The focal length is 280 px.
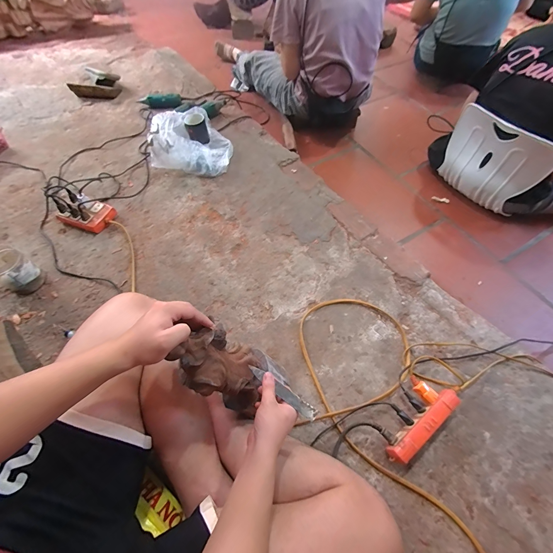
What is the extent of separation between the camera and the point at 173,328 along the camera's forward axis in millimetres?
390

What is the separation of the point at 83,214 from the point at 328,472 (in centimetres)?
96.8

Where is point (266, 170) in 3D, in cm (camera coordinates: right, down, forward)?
(-3.7, -39.7, 106.7)

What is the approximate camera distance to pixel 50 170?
1075mm

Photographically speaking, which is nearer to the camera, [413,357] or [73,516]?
[73,516]

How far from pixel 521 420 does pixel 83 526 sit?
2.777 feet

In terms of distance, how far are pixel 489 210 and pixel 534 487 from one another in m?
0.85

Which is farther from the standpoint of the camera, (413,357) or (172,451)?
(413,357)

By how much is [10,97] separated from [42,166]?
0.51m

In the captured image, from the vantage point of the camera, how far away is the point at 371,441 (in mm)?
631

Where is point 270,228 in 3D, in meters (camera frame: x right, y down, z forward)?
(-0.021, -0.158, 0.944)

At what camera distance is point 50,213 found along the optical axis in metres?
0.95

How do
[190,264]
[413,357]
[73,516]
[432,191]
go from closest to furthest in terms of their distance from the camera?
[73,516]
[413,357]
[190,264]
[432,191]

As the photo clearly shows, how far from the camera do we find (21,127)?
1.18 metres

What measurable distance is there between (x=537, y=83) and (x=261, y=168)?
0.83 m

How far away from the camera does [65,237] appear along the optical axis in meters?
0.91

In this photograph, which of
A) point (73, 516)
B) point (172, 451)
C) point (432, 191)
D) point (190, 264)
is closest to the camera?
point (73, 516)

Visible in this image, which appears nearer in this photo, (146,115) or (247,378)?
(247,378)

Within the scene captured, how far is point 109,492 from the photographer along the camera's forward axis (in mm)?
442

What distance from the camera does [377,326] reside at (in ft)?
2.51

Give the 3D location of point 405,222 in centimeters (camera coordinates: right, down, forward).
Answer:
(46.8, -19.6, 103.4)

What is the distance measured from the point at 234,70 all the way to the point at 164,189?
870 mm

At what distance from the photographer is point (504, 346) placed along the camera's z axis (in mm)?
720
